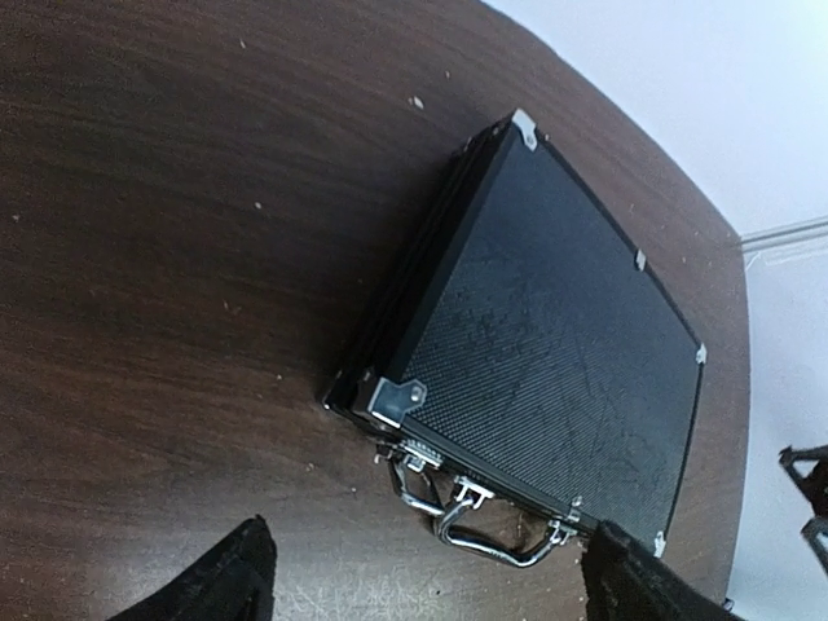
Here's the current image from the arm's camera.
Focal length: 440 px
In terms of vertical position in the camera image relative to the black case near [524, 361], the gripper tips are further down.
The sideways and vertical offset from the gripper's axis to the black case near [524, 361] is 0.05 m right and 0.02 m down.
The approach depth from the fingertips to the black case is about 0.13 m.
